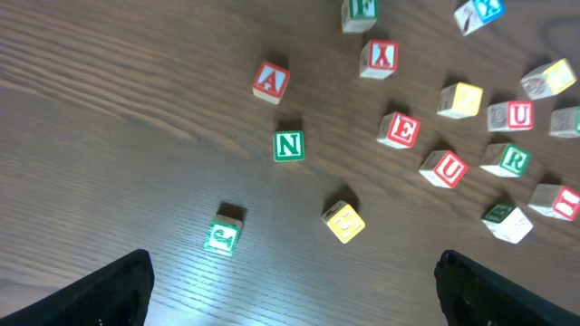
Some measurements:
> How far apart sideways are the gripper tips and the yellow-faced cube at [462, 95], and in what direction? (Unit: mm)
right 181 millimetres
> fingertips—the green-faced cube at [224, 230] distance? (Unit: mm)
approximately 208 millimetres
> From the wrist camera view, how far is the yellow block at [558, 75] from the fingertips? (Unit: mm)
approximately 392 millimetres
